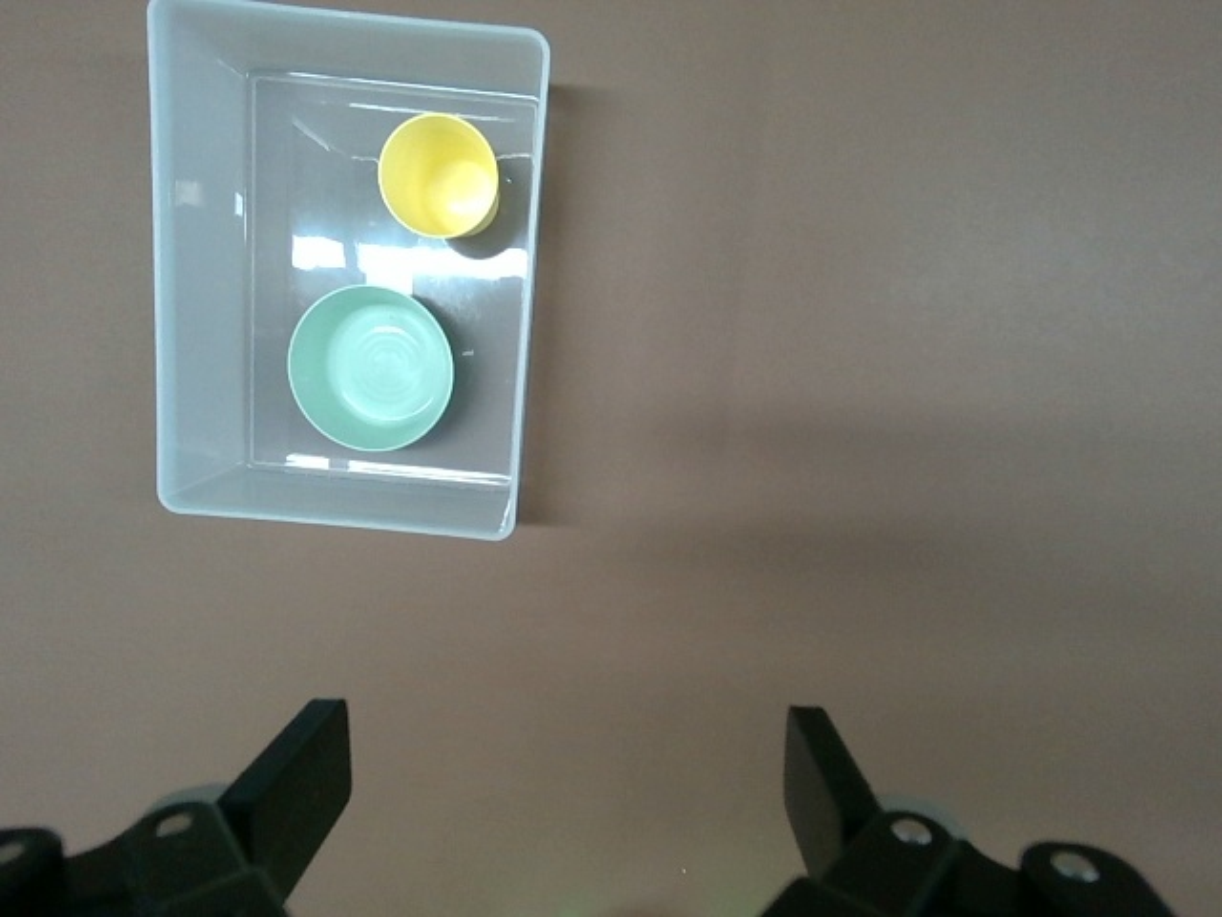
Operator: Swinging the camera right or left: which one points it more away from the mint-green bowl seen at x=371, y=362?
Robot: right
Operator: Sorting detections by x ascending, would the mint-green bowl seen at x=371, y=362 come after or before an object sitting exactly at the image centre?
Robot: before
